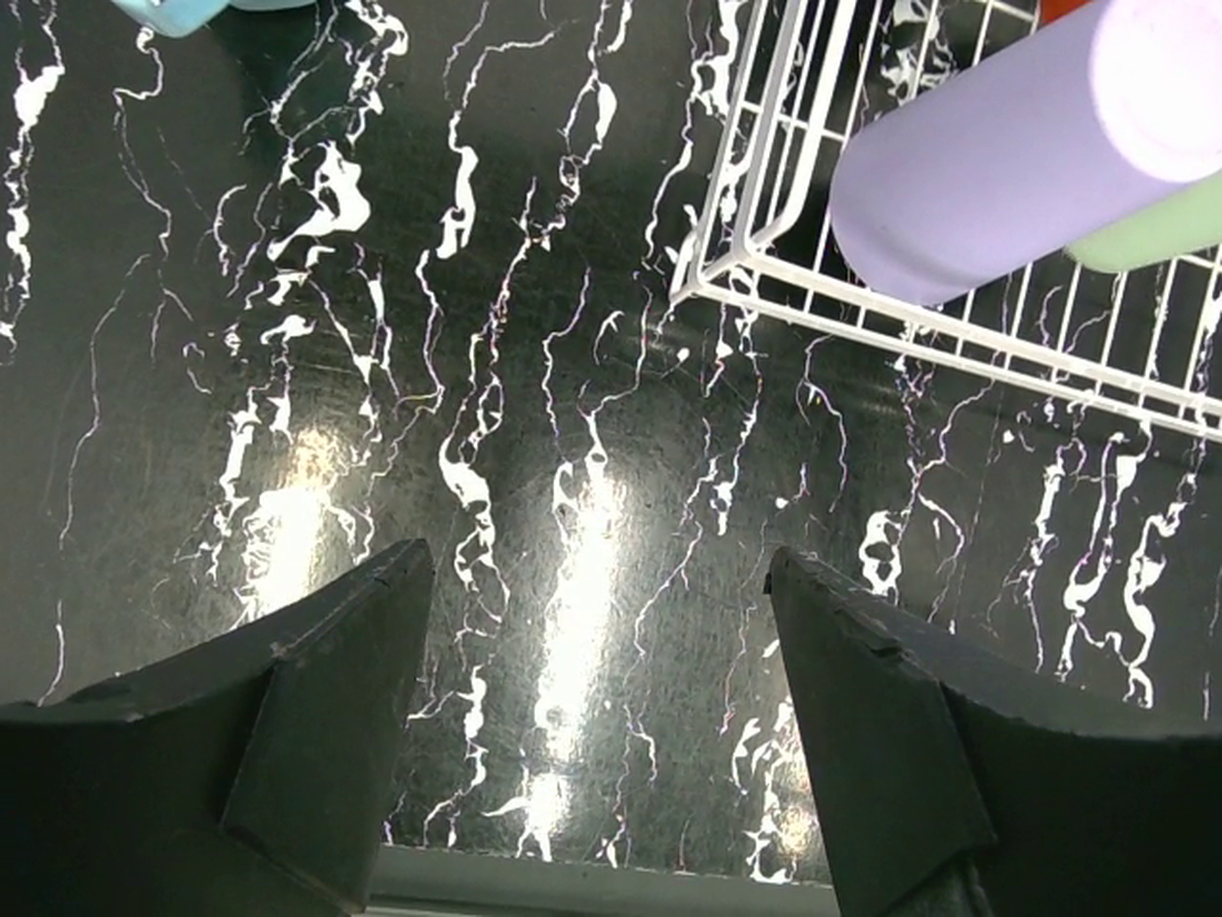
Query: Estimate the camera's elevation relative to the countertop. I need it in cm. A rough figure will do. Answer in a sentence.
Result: It's 35cm up.
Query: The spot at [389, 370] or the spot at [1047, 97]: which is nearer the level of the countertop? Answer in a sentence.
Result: It's the spot at [389, 370].
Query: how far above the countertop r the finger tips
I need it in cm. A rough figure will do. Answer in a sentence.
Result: The drop is 21cm.
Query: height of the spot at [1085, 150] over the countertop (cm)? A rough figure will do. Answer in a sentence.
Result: It's 16cm up.
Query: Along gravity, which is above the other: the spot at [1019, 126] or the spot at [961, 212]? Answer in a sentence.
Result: It's the spot at [1019, 126].
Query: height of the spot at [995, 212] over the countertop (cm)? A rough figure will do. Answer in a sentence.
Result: It's 12cm up.
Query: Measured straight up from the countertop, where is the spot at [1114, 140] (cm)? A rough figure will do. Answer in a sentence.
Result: Its height is 17cm.
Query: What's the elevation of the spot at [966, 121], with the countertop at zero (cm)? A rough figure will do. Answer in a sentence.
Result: It's 12cm up.
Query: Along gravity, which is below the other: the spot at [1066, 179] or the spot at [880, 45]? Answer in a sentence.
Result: The spot at [880, 45] is lower.
